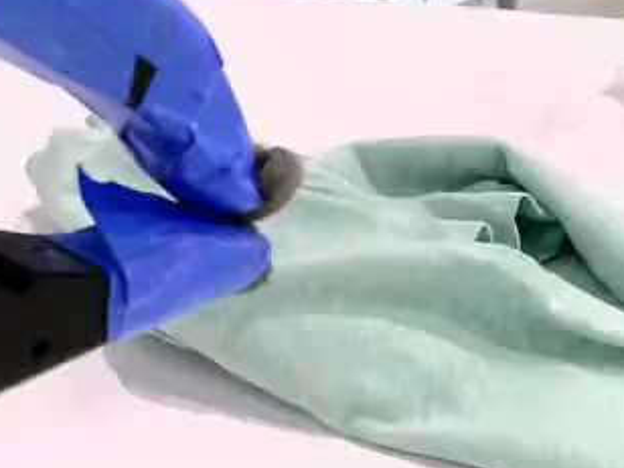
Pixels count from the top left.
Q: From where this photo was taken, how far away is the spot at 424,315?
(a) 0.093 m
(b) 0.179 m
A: b
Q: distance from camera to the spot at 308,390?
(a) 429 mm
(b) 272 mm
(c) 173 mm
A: c
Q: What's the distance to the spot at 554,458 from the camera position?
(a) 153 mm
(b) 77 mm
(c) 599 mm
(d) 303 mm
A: a
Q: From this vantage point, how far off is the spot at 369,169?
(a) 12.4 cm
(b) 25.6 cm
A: b
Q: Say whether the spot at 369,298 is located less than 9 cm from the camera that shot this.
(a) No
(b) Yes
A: a
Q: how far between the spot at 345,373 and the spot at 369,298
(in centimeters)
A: 1.9 cm
